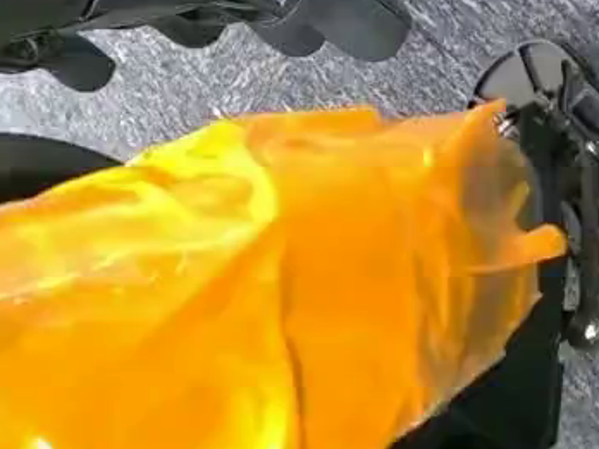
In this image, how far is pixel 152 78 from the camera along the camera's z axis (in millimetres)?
642

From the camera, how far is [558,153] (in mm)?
402

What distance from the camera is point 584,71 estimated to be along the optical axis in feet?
1.385

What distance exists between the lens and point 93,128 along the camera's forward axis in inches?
27.70

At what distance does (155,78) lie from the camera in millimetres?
640

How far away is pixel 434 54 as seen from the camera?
0.473 meters

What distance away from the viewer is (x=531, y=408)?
0.785 feet

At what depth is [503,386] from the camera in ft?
0.784

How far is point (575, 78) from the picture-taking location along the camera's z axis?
41.4 centimetres
